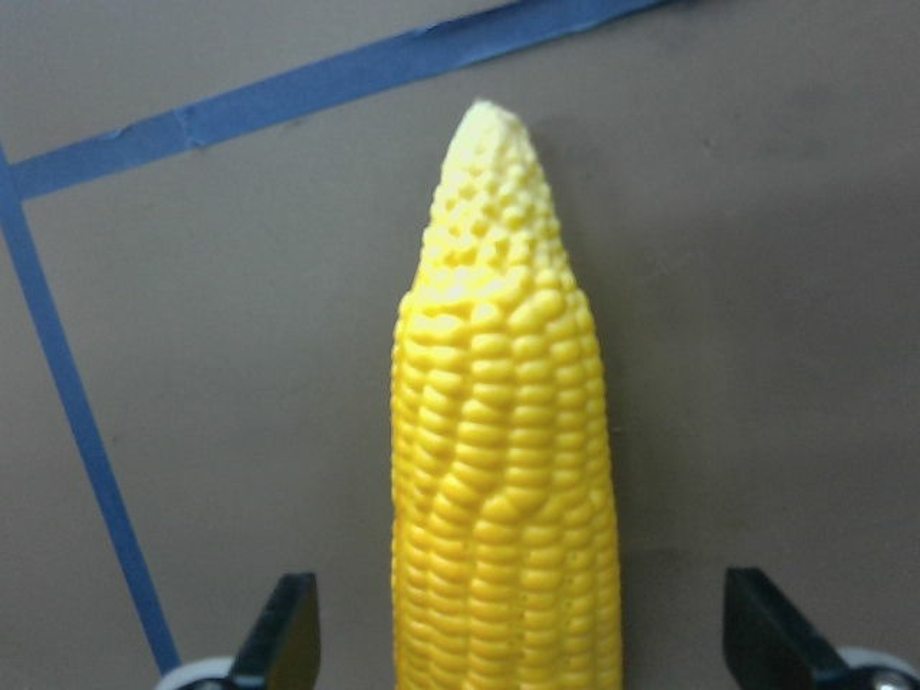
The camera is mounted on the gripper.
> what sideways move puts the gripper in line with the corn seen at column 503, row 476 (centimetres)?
About 0.5 cm left.
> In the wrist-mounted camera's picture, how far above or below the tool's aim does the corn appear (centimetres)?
A correction of 4.0 cm up.
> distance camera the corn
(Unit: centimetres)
The corn sits about 11.6 cm away.
